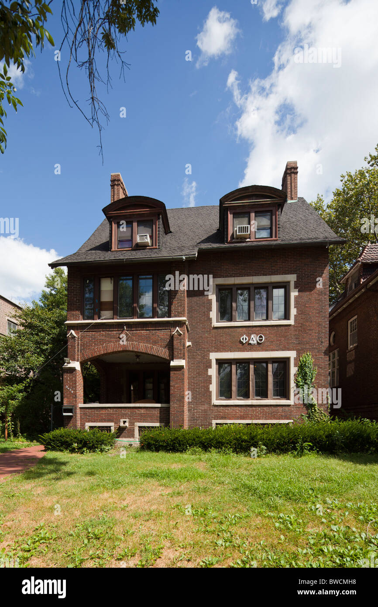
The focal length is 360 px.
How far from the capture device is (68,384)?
1530 cm

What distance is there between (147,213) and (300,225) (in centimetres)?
713

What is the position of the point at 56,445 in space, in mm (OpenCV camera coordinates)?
(-4929, 5287, 13484)

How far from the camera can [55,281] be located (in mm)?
27812

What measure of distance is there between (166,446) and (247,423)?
4.01 meters

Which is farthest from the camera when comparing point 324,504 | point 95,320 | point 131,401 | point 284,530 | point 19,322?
point 19,322

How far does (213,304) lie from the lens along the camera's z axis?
632 inches

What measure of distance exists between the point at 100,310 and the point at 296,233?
942 cm

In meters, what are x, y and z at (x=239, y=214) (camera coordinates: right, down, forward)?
(2.31, -4.04, 16.44)

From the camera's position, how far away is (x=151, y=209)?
16.5m

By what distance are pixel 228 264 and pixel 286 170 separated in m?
7.26

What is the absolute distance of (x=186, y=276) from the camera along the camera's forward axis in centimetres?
1558

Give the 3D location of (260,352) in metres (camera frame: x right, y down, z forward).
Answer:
(3.06, 2.09, 15.48)

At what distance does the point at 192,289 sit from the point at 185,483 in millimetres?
8989

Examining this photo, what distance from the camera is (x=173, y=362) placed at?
14.8 meters

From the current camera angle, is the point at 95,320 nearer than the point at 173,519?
No

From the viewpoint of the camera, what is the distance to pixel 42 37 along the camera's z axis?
4.14m

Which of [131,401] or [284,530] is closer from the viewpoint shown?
[284,530]

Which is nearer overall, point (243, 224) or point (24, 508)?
point (24, 508)

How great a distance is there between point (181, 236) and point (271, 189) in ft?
15.4

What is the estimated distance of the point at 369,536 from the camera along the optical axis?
5.79m

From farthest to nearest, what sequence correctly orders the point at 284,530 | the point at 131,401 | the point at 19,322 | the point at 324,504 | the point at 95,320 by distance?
the point at 19,322 → the point at 131,401 → the point at 95,320 → the point at 324,504 → the point at 284,530

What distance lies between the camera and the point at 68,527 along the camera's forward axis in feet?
21.1
